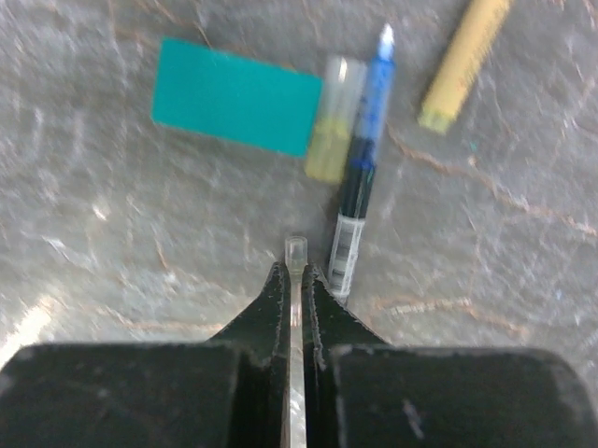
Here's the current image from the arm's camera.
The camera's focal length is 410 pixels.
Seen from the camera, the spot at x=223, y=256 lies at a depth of 152mm.
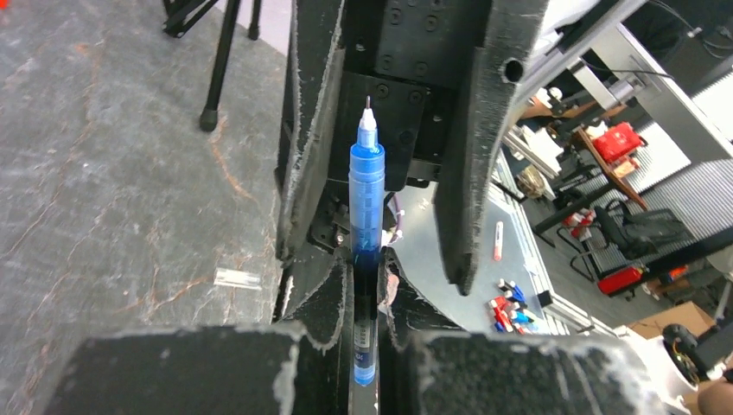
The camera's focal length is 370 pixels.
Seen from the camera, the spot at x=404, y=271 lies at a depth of 503mm.
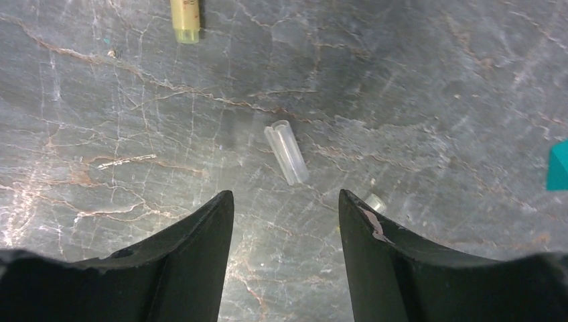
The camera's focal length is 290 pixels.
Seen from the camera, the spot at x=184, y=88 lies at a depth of 146mm.
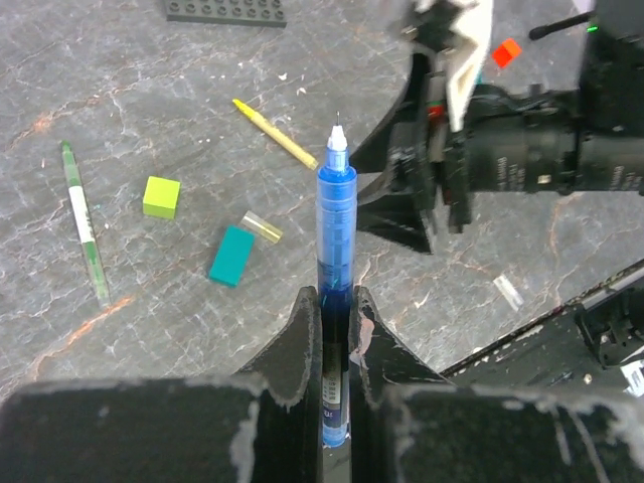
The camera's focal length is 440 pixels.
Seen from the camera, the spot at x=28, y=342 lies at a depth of 323mm.
